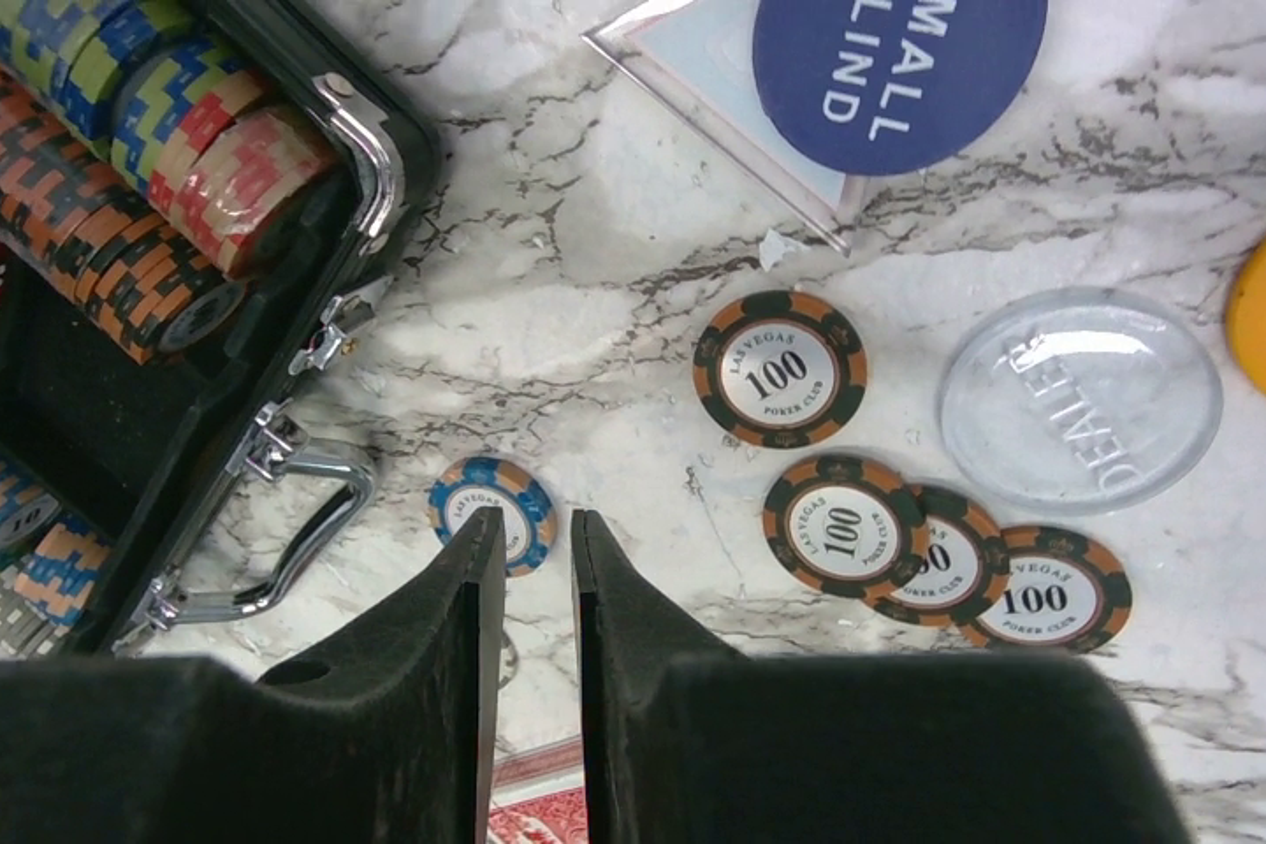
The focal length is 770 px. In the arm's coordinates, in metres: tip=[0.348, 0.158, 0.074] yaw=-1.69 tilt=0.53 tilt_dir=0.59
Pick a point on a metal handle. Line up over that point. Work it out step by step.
Metal handle: at (329, 458)
Spot straight below the gripper: (632, 397)
Offset right in the image ≈ -0.085 m
Offset up in the image ≈ -0.023 m
Image right, in the arm's axes = (cos(yaw), sin(yaw)) = (cos(-1.69), sin(-1.69)) = (-0.119, -0.993)
Image up, in the arm's axes = (-sin(yaw), cos(yaw)) = (0.993, -0.119)
Move = offset right × image right + offset up × image up = -0.085 × (-0.119, -0.993) + (-0.023) × (0.993, -0.119) = (-0.013, 0.087) m
New position = tip + move = (0.348, 0.158) + (-0.013, 0.087) = (0.335, 0.245) m
Length of the move = √((-0.013)² + 0.087²) = 0.088 m
Lined up before the move (within 0.02 m)? 0.088 ≥ 0.02, so no
